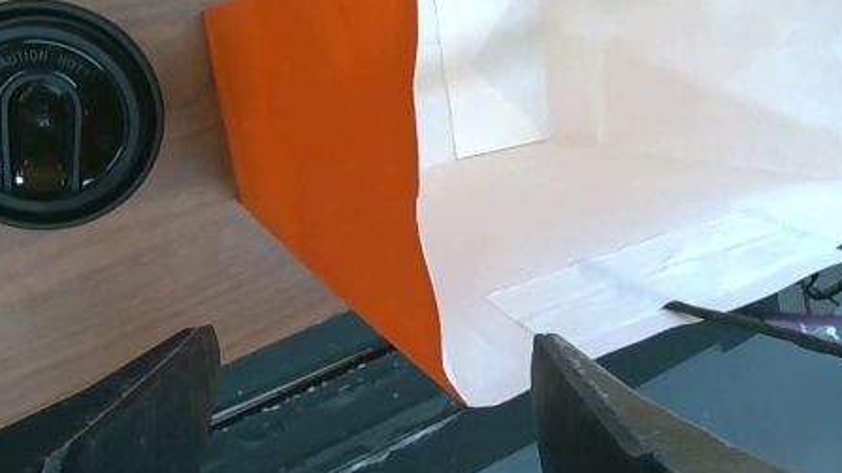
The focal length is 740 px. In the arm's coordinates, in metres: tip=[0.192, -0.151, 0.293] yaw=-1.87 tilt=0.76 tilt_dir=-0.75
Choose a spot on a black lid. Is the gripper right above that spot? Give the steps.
Black lid: pixel (36, 97)
Where the gripper would land: (192, 174)
Gap right in the picture ≈ -0.068 m
Gap up in the picture ≈ 0.044 m
Picture right, in the arm's axes = (cos(yaw), sin(yaw)) = (cos(-1.87), sin(-1.87)) = (-0.295, -0.956)
Picture up, in the arm's axes = (-sin(yaw), cos(yaw)) = (0.956, -0.295)
Move = gap right × picture right + gap up × picture up = -0.068 × (-0.295, -0.956) + 0.044 × (0.956, -0.295) = (0.062, 0.052) m
Target = tip + move = (0.192, -0.151) + (0.062, 0.052) = (0.254, -0.099) m
Distance to move = √(0.062² + 0.052²) = 0.081 m
Lined up (within 0.02 m)? 0.081 ≥ 0.02, so no
